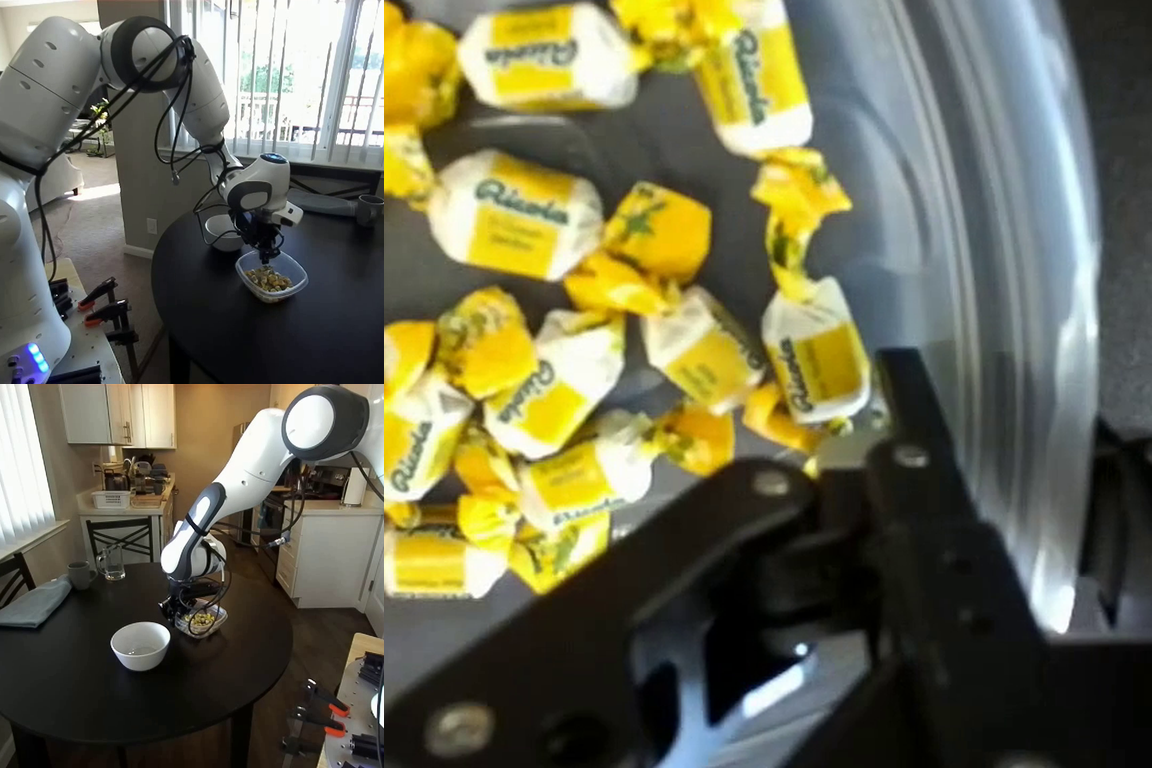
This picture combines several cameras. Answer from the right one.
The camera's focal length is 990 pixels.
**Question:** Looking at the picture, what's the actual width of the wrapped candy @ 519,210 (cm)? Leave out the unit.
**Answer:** 2

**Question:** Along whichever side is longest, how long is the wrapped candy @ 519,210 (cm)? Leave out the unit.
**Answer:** 3

